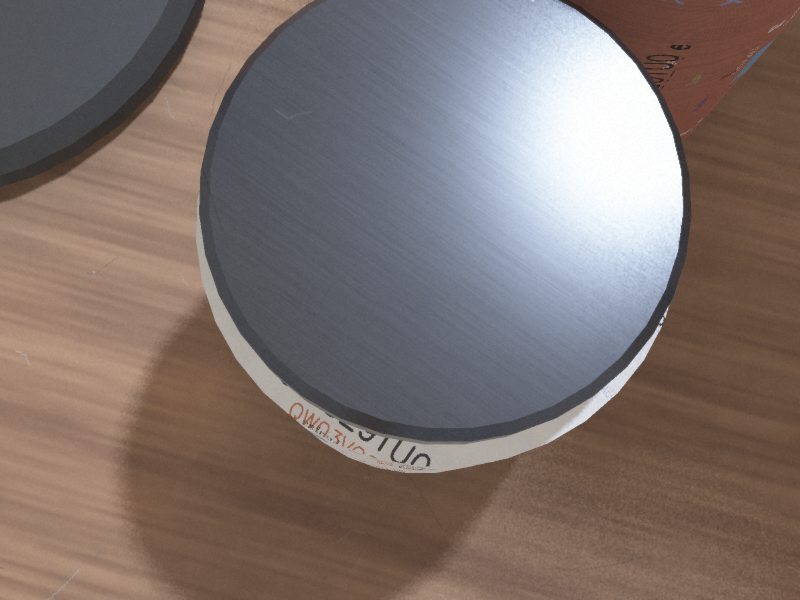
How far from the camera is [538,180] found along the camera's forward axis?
17.1 centimetres

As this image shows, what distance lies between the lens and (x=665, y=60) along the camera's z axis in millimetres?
210

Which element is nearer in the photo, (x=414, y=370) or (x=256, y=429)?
(x=414, y=370)

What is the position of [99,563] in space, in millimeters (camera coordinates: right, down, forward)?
(-78, 69, 270)

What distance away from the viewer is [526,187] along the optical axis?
0.170 meters

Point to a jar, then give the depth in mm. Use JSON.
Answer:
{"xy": [442, 224], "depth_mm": 169}

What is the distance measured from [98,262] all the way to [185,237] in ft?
0.081

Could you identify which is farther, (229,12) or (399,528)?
(229,12)

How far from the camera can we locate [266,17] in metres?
0.298

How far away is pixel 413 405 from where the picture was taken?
0.537 ft

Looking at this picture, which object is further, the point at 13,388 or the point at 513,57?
the point at 13,388

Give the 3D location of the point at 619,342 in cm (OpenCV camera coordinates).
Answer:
(3.5, 0.7, 16.6)

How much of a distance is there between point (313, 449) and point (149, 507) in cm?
4.6

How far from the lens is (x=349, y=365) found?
0.165 m

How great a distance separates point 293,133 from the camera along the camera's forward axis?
0.562ft

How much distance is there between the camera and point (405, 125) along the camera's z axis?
0.564 ft

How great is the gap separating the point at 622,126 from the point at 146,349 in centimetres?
15.7
